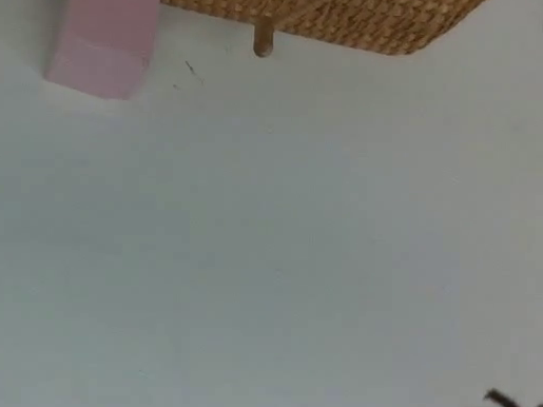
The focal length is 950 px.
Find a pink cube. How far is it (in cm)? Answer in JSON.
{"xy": [103, 49], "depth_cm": 36.7}
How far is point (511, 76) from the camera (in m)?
0.506
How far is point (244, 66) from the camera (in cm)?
44.2
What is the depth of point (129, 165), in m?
0.401
